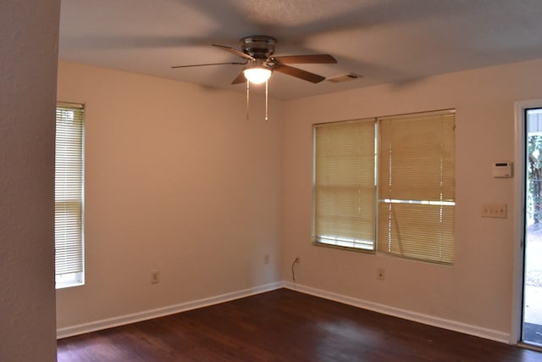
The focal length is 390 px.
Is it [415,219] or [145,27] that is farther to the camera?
[415,219]

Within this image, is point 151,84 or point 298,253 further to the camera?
point 298,253

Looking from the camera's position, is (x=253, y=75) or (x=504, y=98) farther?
(x=504, y=98)

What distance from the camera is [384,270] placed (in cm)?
418

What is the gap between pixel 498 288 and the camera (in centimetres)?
342

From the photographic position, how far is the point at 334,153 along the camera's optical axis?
15.4 feet

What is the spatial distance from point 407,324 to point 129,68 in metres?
3.61

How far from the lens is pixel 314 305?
14.4 ft

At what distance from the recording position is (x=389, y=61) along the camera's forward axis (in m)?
3.34

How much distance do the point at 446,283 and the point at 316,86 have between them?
7.94 ft

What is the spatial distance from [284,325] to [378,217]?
153 centimetres

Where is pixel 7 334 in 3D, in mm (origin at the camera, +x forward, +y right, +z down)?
(534, -363, 211)

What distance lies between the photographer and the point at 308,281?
16.0 ft

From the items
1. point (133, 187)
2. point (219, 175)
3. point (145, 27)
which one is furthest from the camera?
point (219, 175)

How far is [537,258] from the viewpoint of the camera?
3924 mm

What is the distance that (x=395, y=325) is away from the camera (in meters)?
3.76

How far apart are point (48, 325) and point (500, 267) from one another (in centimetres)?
371

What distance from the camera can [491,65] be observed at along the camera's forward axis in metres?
3.42

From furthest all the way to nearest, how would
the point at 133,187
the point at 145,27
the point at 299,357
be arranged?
the point at 133,187
the point at 299,357
the point at 145,27

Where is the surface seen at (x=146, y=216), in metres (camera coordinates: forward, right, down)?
(3.88, -1.25, 0.36)

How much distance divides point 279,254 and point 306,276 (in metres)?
0.47

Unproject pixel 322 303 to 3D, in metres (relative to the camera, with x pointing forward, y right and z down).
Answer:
(4.45, 0.59, 1.41)

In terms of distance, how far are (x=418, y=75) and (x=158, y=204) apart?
2.89 m
